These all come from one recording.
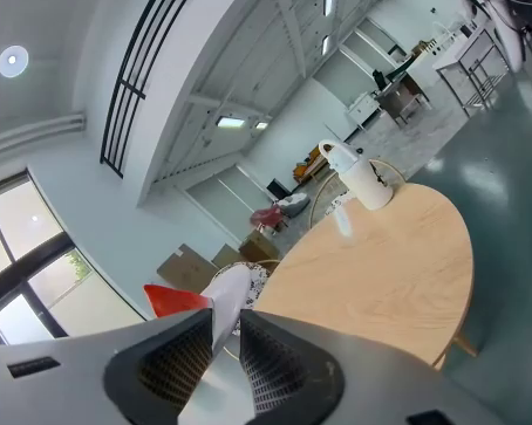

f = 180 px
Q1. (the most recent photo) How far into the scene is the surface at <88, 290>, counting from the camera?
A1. Somewhere near 1.47 m.

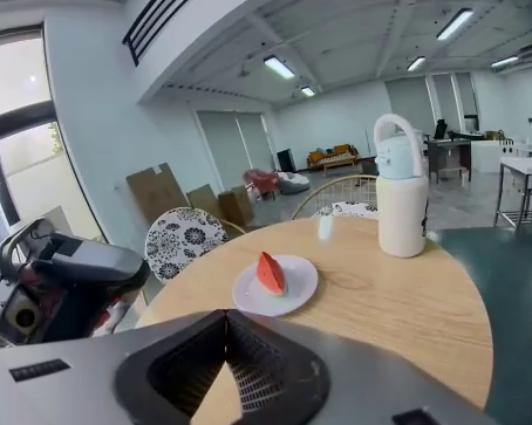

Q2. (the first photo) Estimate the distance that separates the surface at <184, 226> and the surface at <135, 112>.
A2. About 2.06 m apart.

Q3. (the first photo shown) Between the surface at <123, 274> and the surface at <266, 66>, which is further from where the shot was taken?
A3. The surface at <266, 66> is the farther one.

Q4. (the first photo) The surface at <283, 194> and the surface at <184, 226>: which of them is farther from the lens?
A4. The surface at <283, 194> is deeper.

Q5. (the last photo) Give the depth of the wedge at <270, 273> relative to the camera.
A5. Roughly 0.26 m.

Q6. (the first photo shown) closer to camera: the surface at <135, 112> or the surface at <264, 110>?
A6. The surface at <135, 112> is closer to the camera.

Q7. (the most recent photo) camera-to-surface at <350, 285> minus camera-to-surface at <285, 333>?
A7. About 0.17 m further away.

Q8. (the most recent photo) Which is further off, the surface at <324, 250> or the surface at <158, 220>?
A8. The surface at <158, 220> is further away.

